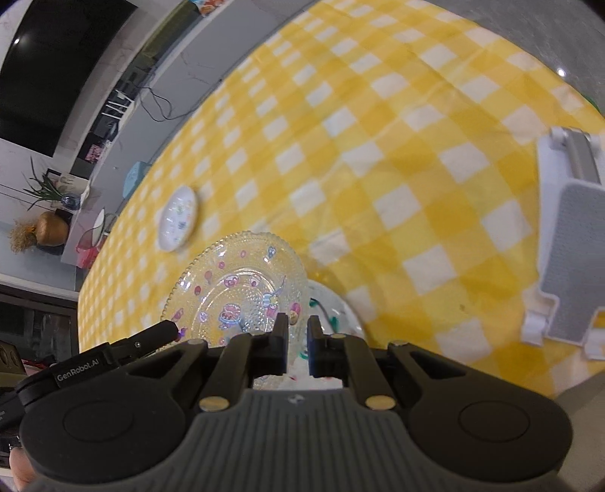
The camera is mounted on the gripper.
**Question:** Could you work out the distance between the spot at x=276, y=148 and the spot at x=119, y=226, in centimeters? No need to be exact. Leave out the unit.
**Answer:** 50

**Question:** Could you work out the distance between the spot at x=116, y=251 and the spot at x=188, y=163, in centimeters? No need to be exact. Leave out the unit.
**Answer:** 32

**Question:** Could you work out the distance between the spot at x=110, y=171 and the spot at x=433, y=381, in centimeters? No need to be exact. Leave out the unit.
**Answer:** 211

